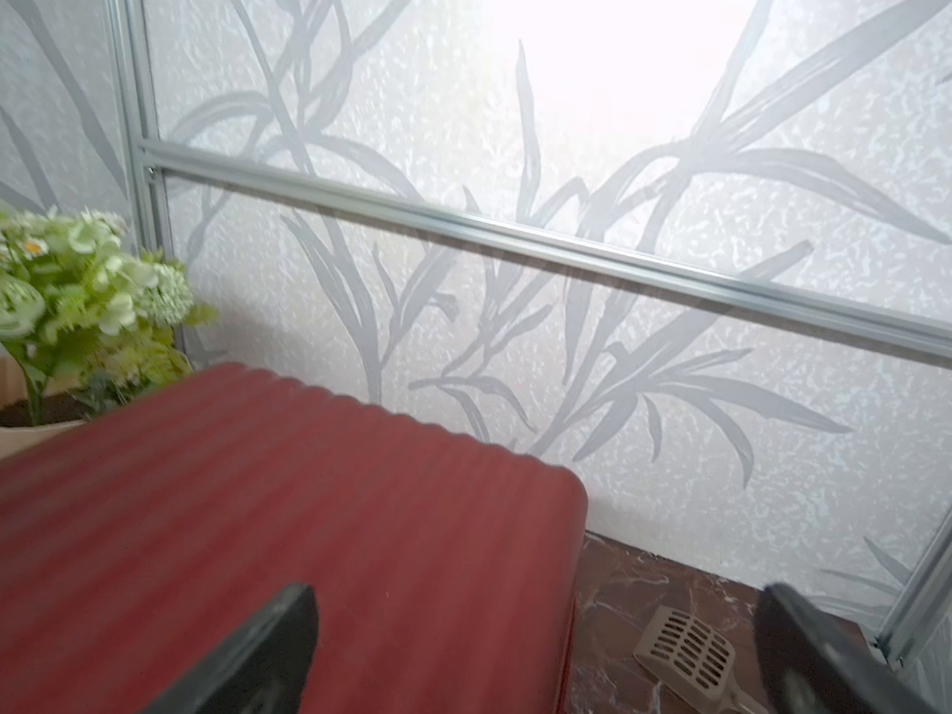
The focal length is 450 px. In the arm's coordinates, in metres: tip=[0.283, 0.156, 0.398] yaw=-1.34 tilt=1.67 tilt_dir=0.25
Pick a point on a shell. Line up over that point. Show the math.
Shell: pixel (217, 531)
Spot straight below the gripper: below the picture
Gap right in the picture ≈ -0.179 m
Gap up in the picture ≈ 0.147 m
Picture right, in the arm's axes = (cos(yaw), sin(yaw)) = (cos(-1.34), sin(-1.34)) = (0.229, -0.973)
Picture up, in the arm's axes = (-sin(yaw), cos(yaw)) = (0.973, 0.229)
Move = gap right × picture right + gap up × picture up = -0.179 × (0.229, -0.973) + 0.147 × (0.973, 0.229) = (0.102, 0.208) m
New position = tip + move = (0.283, 0.156) + (0.102, 0.208) = (0.385, 0.364) m
Length of the move = √(0.102² + 0.208²) = 0.232 m
Lined up already (within 0.02 m)? 0.232 ≥ 0.02, so no
